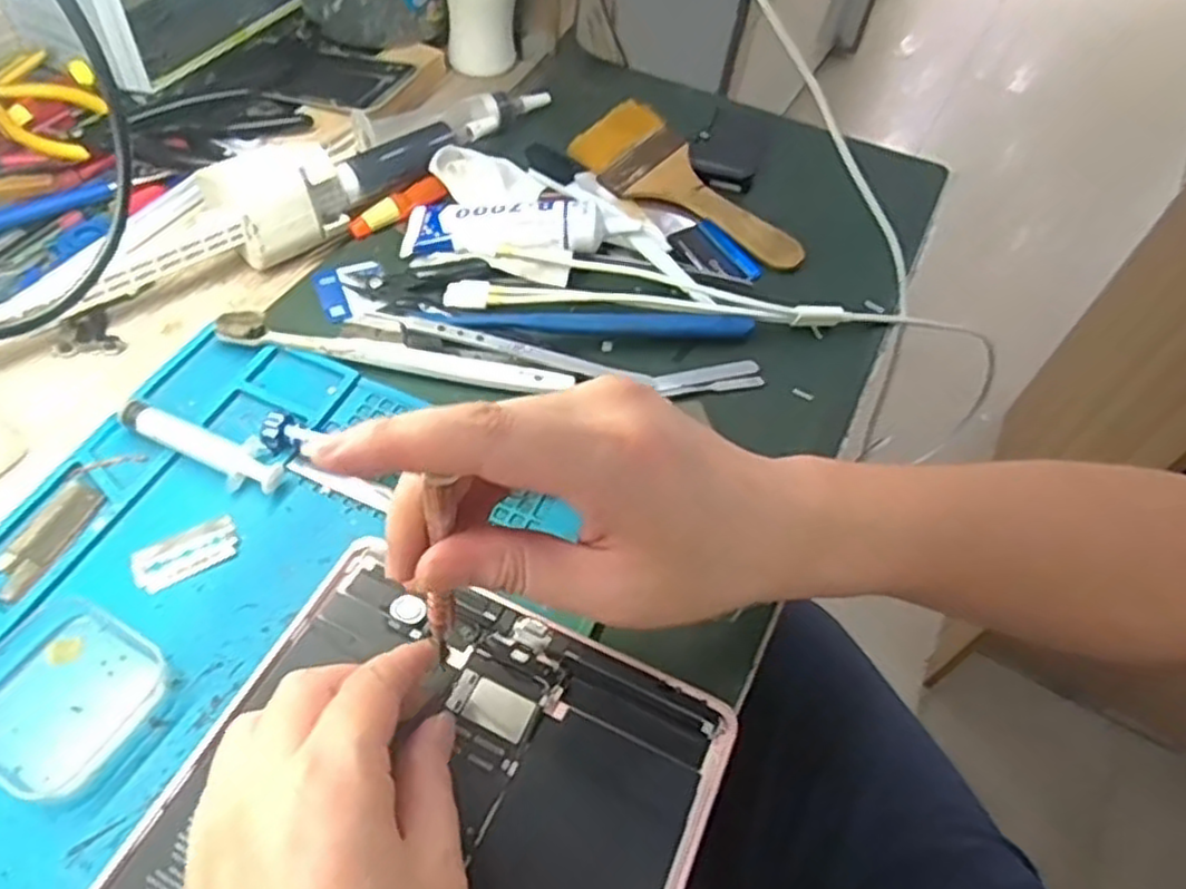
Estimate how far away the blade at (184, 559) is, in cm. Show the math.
Edges: (132, 578), (237, 532)
Actual size across the line of sight: about 4.9 cm
Size in the image = sqrt((237 - 132)^2 + (578 - 532)^2) = 115 px
Focal length: about 800 px
Depth = focal length * actual size / size in the image = 800 * 4.9 / 115 = 34.1 cm
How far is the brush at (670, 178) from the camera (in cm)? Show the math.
Edges: (606, 112), (793, 269)
Actual size across the line of sight: about 15.3 cm
Size in the image = sqrt((793 - 606)^2 + (269 - 112)^2) = 244 px
Depth = focal length * actual size / size in the image = 800 * 15.3 / 244 = 50.2 cm
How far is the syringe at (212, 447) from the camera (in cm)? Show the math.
Edges: (123, 409), (282, 482)
Actual size across the line of sight: about 8.0 cm
Size in the image = sqrt((282 - 123)^2 + (482 - 409)^2) = 175 px
Depth = focal length * actual size / size in the image = 800 * 8.0 / 175 = 36.6 cm
